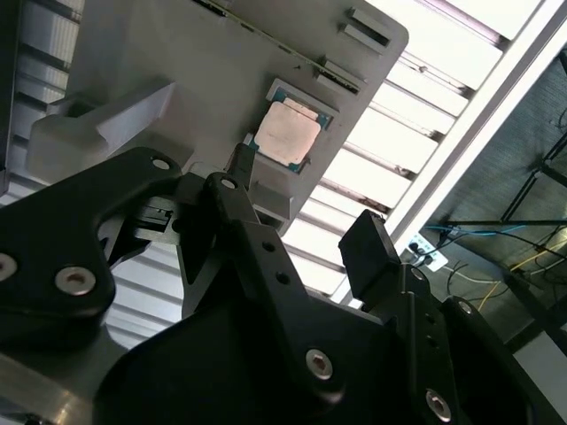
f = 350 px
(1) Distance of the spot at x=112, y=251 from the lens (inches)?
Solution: The camera is 4 in from the spot at x=112, y=251.
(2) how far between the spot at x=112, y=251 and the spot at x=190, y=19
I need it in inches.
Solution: About 8 in apart.
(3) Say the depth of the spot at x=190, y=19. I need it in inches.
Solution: That's 10 in.
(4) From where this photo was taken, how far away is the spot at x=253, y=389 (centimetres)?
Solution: It's roughly 6 cm from the lens.
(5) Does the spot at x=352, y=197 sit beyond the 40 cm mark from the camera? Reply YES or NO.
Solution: NO
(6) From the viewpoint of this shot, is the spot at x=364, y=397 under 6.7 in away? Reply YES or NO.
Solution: YES
